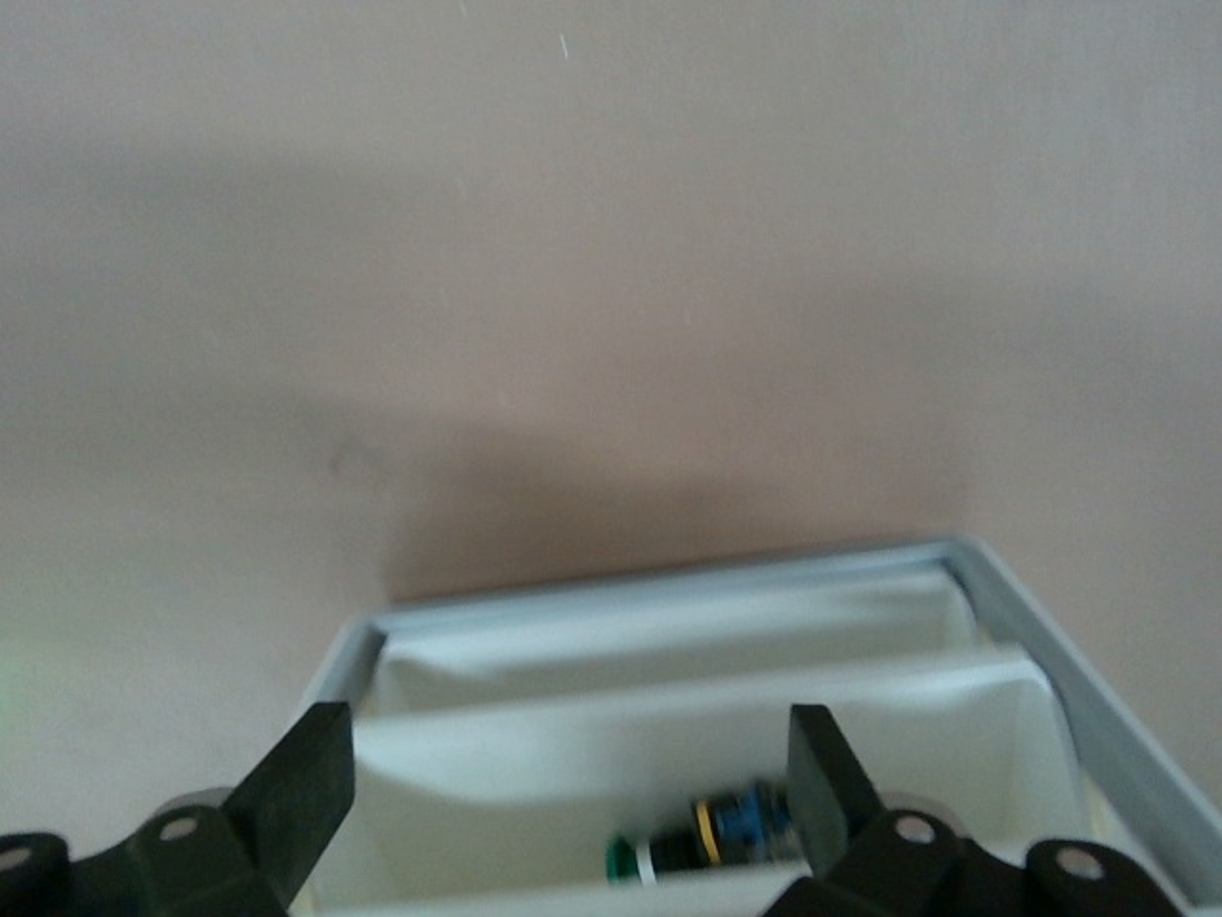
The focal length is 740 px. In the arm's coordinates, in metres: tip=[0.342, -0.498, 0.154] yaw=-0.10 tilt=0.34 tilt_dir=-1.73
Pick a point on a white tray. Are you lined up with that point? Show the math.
White tray: pixel (993, 658)
Where the gripper would land: (598, 455)
Error right in the picture ≈ 0.140 m
Error up in the picture ≈ -0.046 m
Picture right, in the arm's axes = (cos(yaw), sin(yaw)) = (cos(-0.10), sin(-0.10)) = (0.995, -0.100)
Picture up, in the arm's axes = (-sin(yaw), cos(yaw)) = (0.100, 0.995)
Move = error right · picture right + error up · picture up = 0.140 · (0.995, -0.100) + (-0.046) · (0.100, 0.995) = (0.135, -0.060) m
Goal = tip + move = (0.342, -0.498) + (0.135, -0.060) = (0.477, -0.558) m
Length of the move = √(0.135² + (-0.060)²) = 0.148 m
Lined up (within 0.02 m)? 0.148 ≥ 0.02, so no
